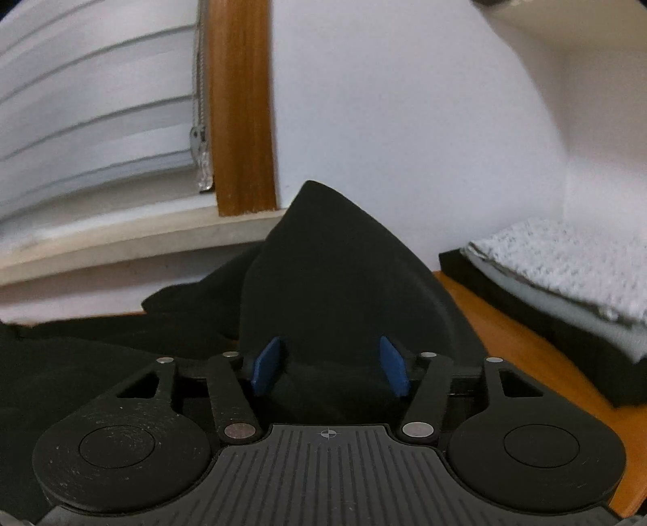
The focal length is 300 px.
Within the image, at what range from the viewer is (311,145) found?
0.344 m

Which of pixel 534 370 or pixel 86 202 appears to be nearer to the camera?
pixel 534 370

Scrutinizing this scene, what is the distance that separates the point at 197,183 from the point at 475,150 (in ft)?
1.337

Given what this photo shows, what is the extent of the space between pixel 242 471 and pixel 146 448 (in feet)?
0.067

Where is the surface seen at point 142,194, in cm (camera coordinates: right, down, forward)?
(-28.0, -10.5, 37.6)

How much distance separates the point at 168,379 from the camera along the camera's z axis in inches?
2.74

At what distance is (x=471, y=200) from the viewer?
0.422 meters

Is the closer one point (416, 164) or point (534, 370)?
point (534, 370)

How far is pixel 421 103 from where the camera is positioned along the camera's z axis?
0.361 metres

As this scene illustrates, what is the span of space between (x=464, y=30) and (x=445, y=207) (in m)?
0.306

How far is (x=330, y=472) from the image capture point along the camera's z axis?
43mm

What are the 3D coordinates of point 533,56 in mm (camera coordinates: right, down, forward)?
(362, -372, 346)

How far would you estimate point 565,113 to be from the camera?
38.7 cm

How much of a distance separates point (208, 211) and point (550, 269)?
436 millimetres

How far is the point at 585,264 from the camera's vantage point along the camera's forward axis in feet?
0.881

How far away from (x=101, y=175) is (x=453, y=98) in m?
0.528

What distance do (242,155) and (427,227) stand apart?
267 mm

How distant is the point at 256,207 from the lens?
345 millimetres

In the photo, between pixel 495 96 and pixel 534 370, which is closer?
pixel 534 370

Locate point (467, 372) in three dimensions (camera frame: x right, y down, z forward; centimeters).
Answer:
(4.0, 3.2, 7.9)

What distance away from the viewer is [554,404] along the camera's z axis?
2.05 inches
